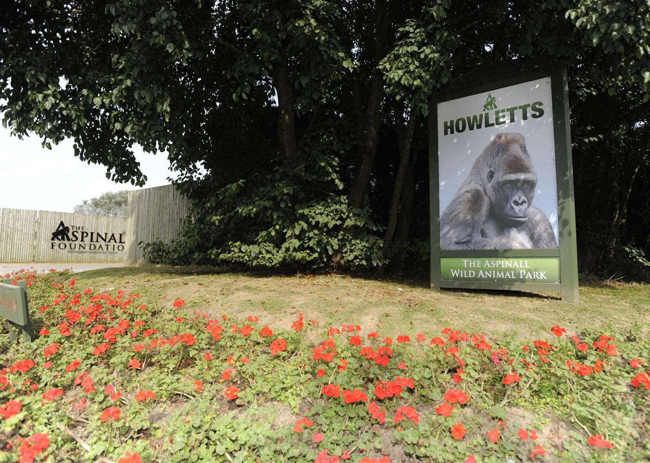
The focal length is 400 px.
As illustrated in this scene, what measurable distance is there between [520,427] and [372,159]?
6.08 m

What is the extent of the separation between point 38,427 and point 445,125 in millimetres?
6217

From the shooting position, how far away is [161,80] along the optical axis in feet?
19.9

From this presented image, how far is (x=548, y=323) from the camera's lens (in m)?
4.19

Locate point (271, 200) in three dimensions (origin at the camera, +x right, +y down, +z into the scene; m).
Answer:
(-0.94, -0.54, 7.13)

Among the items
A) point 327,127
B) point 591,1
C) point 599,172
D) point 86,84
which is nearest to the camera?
point 591,1

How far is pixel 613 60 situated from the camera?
219 inches

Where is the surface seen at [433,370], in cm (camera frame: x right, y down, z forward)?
(84, 108, 313)

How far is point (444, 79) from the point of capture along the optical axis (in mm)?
5863

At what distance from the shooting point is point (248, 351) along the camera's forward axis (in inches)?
141

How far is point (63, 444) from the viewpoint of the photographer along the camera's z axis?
2547 mm

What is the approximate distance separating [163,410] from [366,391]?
4.87ft

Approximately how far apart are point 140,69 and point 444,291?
564 cm

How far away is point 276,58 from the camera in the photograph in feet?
20.2

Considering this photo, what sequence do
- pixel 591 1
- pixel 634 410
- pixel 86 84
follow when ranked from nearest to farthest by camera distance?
pixel 634 410, pixel 591 1, pixel 86 84

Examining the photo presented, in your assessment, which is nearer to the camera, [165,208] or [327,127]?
[327,127]

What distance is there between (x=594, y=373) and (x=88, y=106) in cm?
777

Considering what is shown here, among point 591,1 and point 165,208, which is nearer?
point 591,1

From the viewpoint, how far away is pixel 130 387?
3.18 metres

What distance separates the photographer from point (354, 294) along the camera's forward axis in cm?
558

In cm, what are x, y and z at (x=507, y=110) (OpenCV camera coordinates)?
(272, -180, 599)

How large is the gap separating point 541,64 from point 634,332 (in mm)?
3862

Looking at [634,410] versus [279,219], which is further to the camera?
[279,219]
